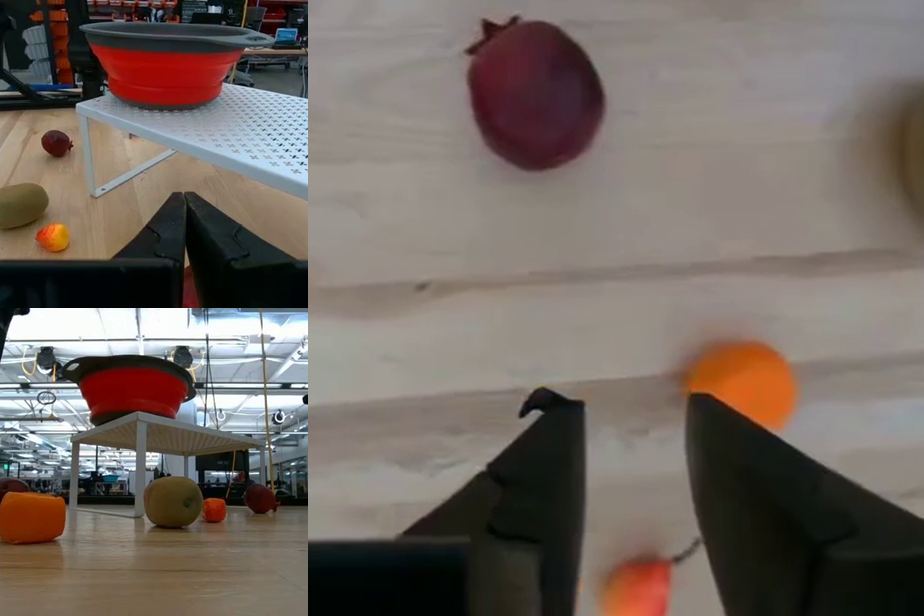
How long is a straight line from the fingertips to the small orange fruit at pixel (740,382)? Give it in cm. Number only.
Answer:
13.4
